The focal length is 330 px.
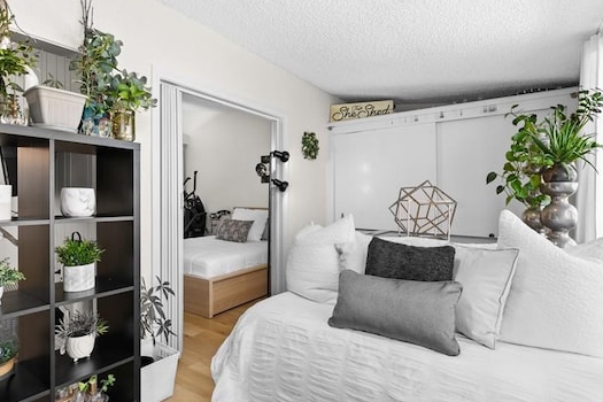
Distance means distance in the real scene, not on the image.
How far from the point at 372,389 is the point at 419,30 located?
2.45 m

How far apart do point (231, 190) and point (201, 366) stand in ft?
8.61

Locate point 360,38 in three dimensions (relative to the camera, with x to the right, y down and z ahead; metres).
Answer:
(0.46, -1.31, 2.70)

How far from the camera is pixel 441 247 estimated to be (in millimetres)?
1718

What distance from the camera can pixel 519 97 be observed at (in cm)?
347

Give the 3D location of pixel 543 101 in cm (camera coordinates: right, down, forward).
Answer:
(235, -97, 338)

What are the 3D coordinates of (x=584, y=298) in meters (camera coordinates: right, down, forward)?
(1.08, 0.37, 1.35)

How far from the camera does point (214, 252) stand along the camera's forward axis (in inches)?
138

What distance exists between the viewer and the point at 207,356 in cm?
248

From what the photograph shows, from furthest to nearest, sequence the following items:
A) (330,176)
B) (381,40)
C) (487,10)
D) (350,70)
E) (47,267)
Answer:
(330,176) > (350,70) > (381,40) > (487,10) > (47,267)

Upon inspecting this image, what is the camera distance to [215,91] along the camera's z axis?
2.65m

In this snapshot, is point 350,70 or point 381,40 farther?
point 350,70

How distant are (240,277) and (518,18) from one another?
321 cm

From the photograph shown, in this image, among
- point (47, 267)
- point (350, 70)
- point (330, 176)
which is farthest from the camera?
point (330, 176)

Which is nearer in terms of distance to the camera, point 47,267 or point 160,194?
point 47,267

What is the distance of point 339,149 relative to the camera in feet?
14.2

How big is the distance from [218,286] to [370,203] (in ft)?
6.81

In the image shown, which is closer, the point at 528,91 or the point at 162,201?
the point at 162,201

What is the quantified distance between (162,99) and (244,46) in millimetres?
1009

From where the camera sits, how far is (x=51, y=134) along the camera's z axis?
1286mm

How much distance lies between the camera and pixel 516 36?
8.64 feet

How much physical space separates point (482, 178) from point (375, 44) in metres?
1.91

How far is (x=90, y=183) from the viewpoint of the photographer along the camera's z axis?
1813 millimetres
